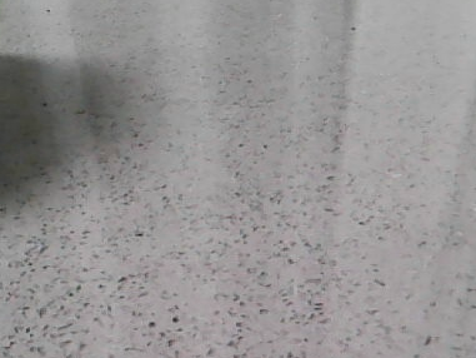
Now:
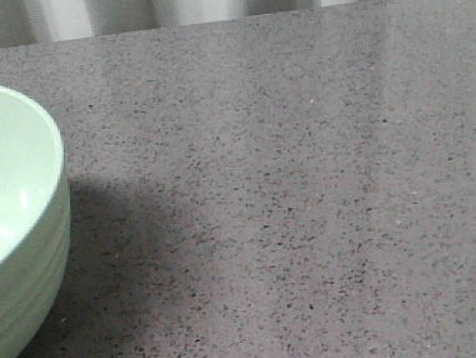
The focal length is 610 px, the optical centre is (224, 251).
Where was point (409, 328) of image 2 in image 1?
[370, 164]
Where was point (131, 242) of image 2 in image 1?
[73, 98]
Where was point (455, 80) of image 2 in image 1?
[425, 6]
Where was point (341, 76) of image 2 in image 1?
[311, 1]
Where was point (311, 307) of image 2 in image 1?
[265, 147]
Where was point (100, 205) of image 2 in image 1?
[44, 72]
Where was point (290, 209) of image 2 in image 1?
[250, 81]
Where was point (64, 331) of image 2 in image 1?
out of view
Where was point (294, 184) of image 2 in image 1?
[255, 66]
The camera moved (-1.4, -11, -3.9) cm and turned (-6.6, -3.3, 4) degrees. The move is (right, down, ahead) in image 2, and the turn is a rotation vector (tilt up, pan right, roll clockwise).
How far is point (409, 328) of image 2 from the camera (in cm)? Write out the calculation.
Match in image 1: (370, 164)
Lens distortion: small
With the camera's turn undone = (370, 164) rotated by (6.6, 3.3, -4) degrees = (403, 77)
Parallax in y = 77 - 328 = -251 px
Pixels from centre = 77 - 251 = -174 px
Depth = (focal length · move down - pixels from centre · move ahead) / parallax = (610 · (-11) - (-174) · (-3.9)) / (-251) = (-6710 - 678.6) / (-251) = -7388.6 / (-251) = 29.4 cm
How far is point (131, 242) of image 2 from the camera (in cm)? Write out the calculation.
Match in image 1: (73, 98)
Lens distortion: small
With the camera's turn undone = (73, 98) rotated by (6.6, 3.3, -4) degrees = (92, 34)
Parallax in y = 34 - 242 = -208 px
Pixels from centre = 34 - 251 = -217 px
Depth = (focal length · move down - pixels from centre · move ahead) / parallax = (610 · (-11) - (-217) · (-3.9)) / (-208) = (-6710 - 846.3) / (-208) = -7556.3 / (-208) = 36.3 cm
